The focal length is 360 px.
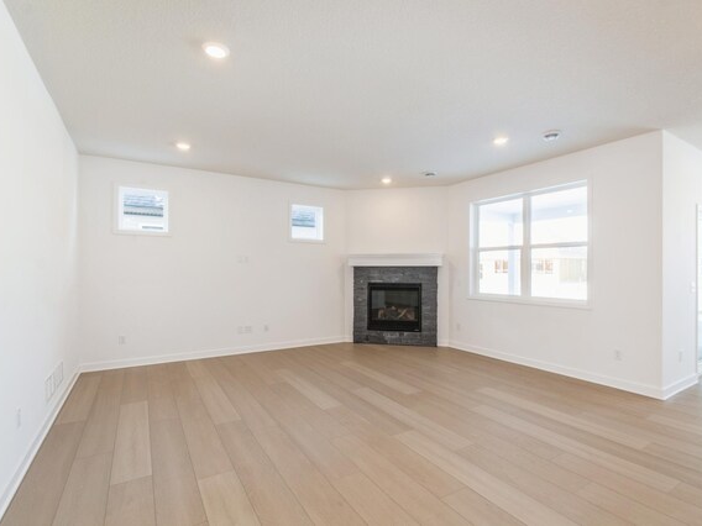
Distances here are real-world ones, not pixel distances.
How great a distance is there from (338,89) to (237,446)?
280 cm

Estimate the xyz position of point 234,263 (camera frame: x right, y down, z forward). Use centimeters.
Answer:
(-175, 1, 554)

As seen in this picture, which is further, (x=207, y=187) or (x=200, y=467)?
(x=207, y=187)

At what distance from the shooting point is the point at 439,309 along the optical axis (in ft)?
19.9

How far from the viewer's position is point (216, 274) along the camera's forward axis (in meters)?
5.41

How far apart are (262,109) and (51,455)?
3.08 m

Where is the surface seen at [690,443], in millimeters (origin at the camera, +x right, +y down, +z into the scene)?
(2508, 1337, 2632)

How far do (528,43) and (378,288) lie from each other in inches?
178

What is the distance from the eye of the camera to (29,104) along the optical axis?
2.55 metres

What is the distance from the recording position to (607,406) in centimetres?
335

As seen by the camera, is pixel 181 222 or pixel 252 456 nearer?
pixel 252 456

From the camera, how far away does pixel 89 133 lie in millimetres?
3931

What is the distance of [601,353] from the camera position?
4025mm

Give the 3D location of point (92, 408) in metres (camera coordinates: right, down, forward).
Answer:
(-2.39, 1.34, 3.43)

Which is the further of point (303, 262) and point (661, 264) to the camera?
point (303, 262)

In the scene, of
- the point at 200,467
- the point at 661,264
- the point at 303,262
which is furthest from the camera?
the point at 303,262

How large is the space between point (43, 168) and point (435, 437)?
3692mm

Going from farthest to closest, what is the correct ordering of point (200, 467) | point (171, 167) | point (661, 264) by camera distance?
point (171, 167)
point (661, 264)
point (200, 467)

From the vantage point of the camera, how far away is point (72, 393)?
382 cm

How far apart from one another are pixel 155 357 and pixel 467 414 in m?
4.07

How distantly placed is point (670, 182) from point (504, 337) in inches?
104

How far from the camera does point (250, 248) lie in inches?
223

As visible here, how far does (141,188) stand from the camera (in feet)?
16.3
